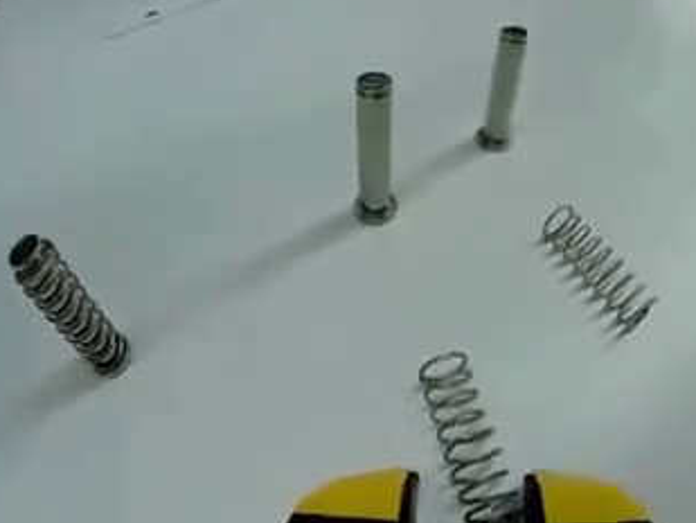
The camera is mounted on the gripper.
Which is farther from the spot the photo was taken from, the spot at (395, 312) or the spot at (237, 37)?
spot at (237, 37)
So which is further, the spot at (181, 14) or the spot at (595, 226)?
spot at (181, 14)
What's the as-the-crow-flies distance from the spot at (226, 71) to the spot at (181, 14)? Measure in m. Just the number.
0.14
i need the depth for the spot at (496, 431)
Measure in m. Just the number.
0.13
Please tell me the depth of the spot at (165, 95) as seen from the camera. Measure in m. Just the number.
0.27
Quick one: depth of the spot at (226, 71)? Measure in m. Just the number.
0.28
